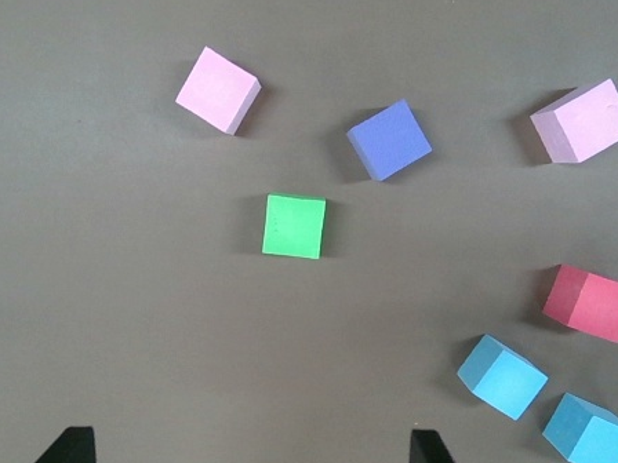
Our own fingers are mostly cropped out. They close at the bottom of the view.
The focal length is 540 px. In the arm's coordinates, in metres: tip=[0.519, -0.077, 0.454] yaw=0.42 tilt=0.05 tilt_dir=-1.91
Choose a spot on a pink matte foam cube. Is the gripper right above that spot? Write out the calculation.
Pink matte foam cube: pixel (218, 93)
Going straight down, the gripper lands at: (289, 263)
Error right in the picture ~ -0.066 m
Error up in the picture ~ 0.183 m
Picture right, in the arm's axes = (cos(yaw), sin(yaw)) = (cos(0.42), sin(0.42)) = (0.913, 0.408)
Picture up, in the arm's axes = (-sin(yaw), cos(yaw)) = (-0.408, 0.913)
Move = error right * picture right + error up * picture up = -0.066 * (0.913, 0.408) + 0.183 * (-0.408, 0.913) = (-0.135, 0.140) m
Target = tip + move = (0.519, -0.077) + (-0.135, 0.140) = (0.384, 0.063) m
Distance to move = sqrt((-0.135)**2 + 0.140**2) = 0.194 m
Lined up (within 0.02 m)? 0.194 >= 0.02, so no
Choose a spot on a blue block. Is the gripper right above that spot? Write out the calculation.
Blue block: pixel (389, 141)
Going straight down, the gripper lands at: (289, 263)
Error right in the picture ~ 0.105 m
Error up in the picture ~ 0.132 m
Picture right, in the arm's axes = (cos(yaw), sin(yaw)) = (cos(0.42), sin(0.42)) = (0.913, 0.408)
Picture up, in the arm's axes = (-sin(yaw), cos(yaw)) = (-0.408, 0.913)
Move = error right * picture right + error up * picture up = 0.105 * (0.913, 0.408) + 0.132 * (-0.408, 0.913) = (0.042, 0.163) m
Target = tip + move = (0.519, -0.077) + (0.042, 0.163) = (0.561, 0.086) m
Distance to move = sqrt(0.042**2 + 0.163**2) = 0.168 m
Lined up (within 0.02 m)? 0.168 >= 0.02, so no
